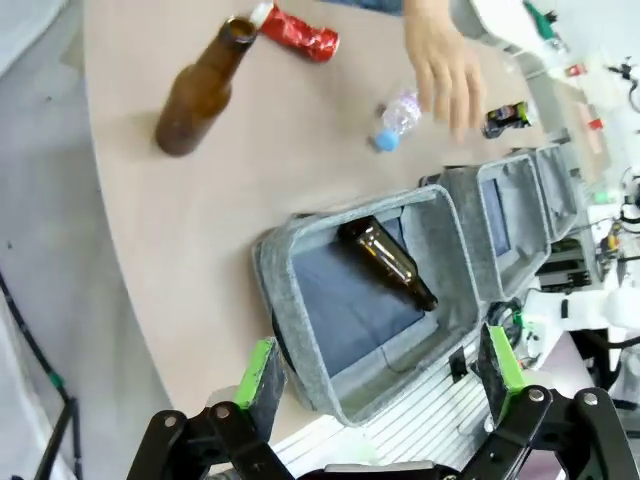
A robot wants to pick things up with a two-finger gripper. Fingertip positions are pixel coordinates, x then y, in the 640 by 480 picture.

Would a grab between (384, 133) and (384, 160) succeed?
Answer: Yes

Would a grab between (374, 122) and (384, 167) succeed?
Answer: Yes

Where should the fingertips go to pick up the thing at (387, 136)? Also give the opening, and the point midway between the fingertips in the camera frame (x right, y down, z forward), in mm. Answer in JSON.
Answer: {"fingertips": [[375, 160], [382, 128]], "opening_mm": 59, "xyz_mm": [89, -153, 527]}

